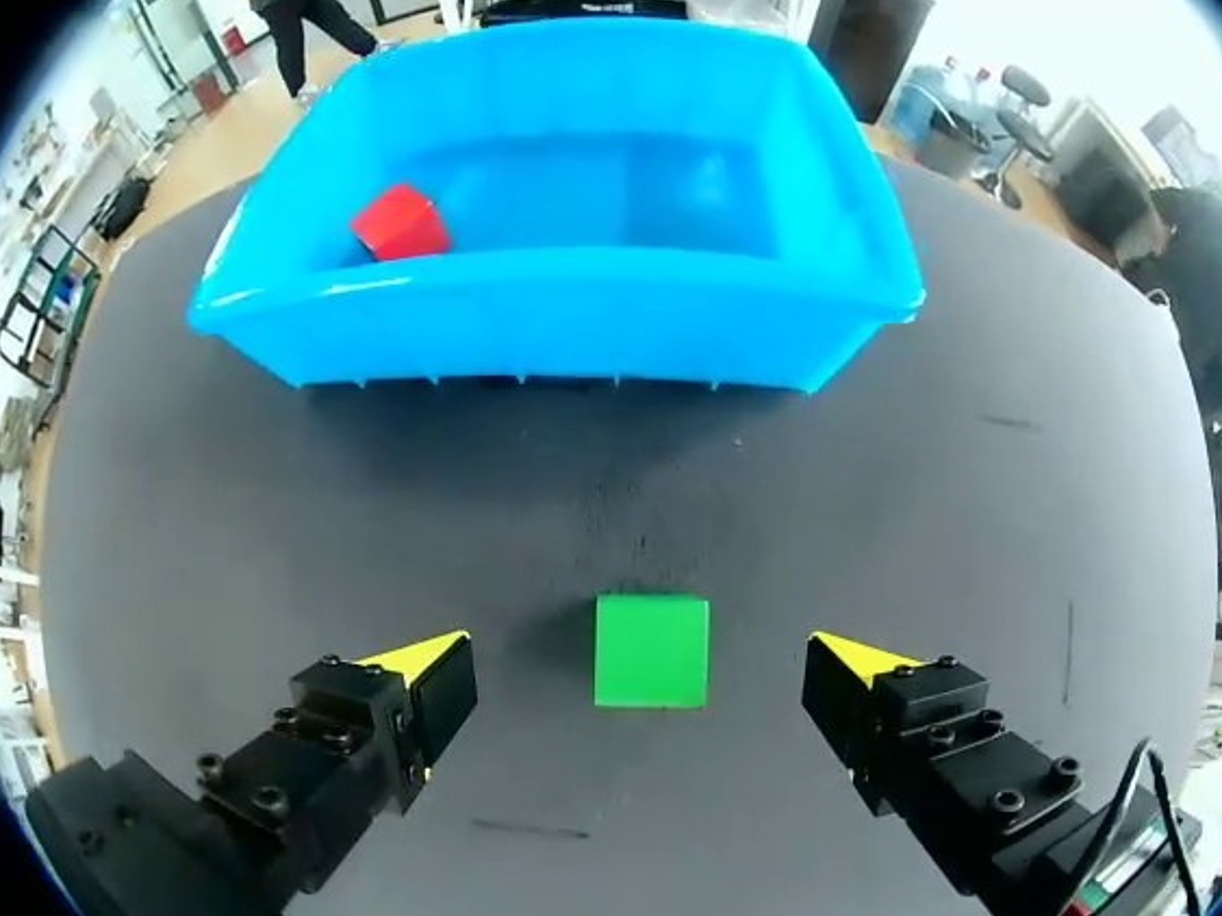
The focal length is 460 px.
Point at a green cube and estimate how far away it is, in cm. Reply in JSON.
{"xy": [652, 647], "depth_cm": 11.5}
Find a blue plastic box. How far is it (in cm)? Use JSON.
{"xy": [574, 322], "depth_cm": 11.9}
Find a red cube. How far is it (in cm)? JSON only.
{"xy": [400, 222], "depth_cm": 13.8}
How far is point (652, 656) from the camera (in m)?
0.11
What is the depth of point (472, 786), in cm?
12.6
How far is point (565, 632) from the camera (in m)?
0.14
